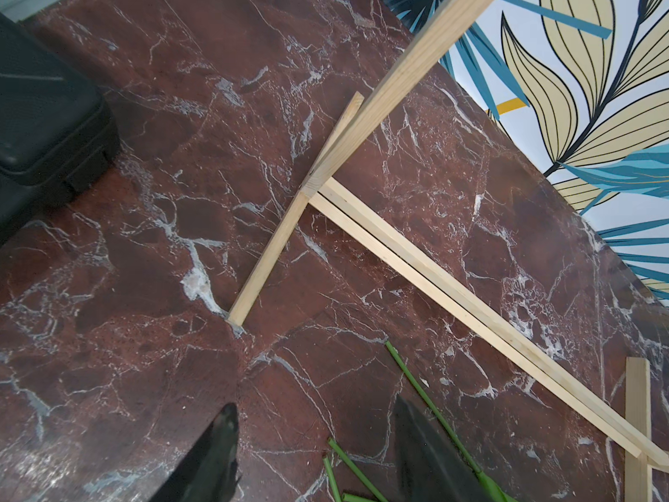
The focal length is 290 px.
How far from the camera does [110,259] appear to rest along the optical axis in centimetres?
20.8

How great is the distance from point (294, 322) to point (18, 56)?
24.8 cm

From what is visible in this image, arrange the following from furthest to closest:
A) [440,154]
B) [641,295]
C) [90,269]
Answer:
[641,295], [440,154], [90,269]

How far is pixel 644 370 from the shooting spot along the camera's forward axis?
19.08 inches

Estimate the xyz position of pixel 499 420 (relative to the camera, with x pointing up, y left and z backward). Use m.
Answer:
(-0.188, -0.195, -0.351)

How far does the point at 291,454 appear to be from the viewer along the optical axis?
0.238 m

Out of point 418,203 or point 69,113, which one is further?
point 418,203

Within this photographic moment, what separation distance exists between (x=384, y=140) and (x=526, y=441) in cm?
38.9

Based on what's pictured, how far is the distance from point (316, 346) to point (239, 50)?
29.7 cm

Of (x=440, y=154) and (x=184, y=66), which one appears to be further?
(x=440, y=154)

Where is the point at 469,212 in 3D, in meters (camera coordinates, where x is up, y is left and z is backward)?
(0.050, -0.187, -0.410)

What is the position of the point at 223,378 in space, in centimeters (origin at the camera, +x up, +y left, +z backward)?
(-9.6, 9.0, -22.6)

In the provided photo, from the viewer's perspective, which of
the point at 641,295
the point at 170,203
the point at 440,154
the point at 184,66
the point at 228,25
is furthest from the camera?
the point at 641,295

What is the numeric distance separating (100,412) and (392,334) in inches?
10.00

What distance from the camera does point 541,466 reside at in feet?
1.201

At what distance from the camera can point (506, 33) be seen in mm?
424

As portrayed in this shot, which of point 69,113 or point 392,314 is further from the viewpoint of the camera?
point 392,314

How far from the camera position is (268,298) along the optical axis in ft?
0.841

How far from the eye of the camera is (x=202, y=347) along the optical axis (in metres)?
0.224

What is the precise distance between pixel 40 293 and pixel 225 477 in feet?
0.676

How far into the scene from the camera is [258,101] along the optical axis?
295 millimetres

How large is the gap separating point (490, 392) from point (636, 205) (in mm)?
450

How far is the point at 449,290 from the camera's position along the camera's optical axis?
0.301 metres
